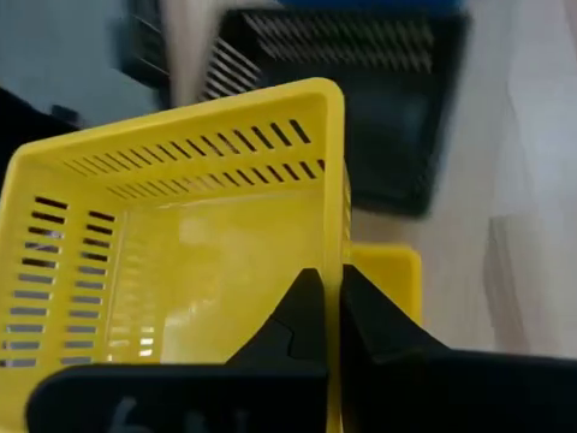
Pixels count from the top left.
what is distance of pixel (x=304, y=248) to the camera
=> Looks like 6.1 inches.
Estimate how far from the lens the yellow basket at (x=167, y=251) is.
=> It's roughly 7.1 inches from the lens.
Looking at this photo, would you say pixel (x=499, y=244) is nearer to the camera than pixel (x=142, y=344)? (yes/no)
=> no
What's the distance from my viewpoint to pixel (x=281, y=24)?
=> Roughly 9.9 inches from the viewpoint.
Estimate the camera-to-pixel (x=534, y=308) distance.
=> 10.5 inches.
